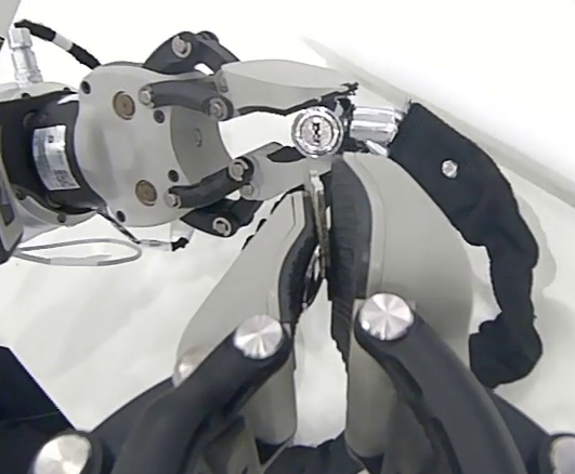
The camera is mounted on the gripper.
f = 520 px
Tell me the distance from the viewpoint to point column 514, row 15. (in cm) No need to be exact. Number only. 23
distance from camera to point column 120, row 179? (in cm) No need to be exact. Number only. 24
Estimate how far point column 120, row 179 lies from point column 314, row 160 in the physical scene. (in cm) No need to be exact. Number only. 9
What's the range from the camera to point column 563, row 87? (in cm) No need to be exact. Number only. 22
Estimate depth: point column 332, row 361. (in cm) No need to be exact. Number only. 30
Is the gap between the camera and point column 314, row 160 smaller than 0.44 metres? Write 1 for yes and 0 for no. 1
